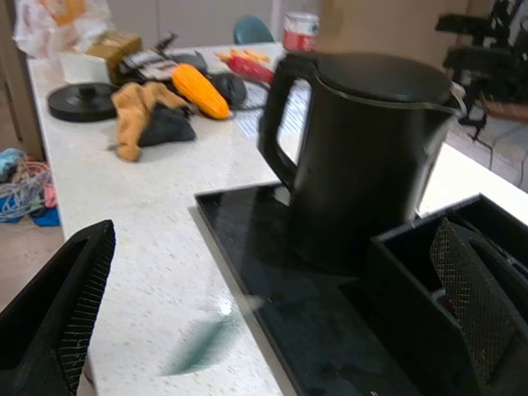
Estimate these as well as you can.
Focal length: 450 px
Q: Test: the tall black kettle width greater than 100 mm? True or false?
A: true
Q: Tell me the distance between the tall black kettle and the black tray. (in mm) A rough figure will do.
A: 178 mm
